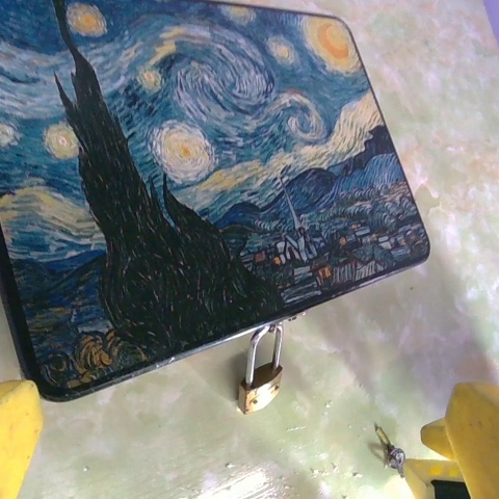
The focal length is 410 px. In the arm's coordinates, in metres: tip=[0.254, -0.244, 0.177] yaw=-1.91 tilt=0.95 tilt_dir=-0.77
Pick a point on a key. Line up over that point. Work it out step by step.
Key: at (390, 450)
Going straight down, the gripper lands at: (144, 379)
Gap right in the picture ~ 0.226 m
Gap up in the picture ~ -0.049 m
Picture right, in the arm's axes = (cos(yaw), sin(yaw)) = (cos(-1.91), sin(-1.91)) = (-0.333, -0.943)
Picture up, in the arm's axes = (-sin(yaw), cos(yaw)) = (0.943, -0.333)
Move = gap right * picture right + gap up * picture up = 0.226 * (-0.333, -0.943) + (-0.049) * (0.943, -0.333) = (-0.121, -0.197) m
New position = tip + move = (0.254, -0.244) + (-0.121, -0.197) = (0.133, -0.441) m
Distance to move = sqrt((-0.121)**2 + (-0.197)**2) = 0.231 m
Lined up to begin with (within 0.02 m)? 0.231 >= 0.02, so no
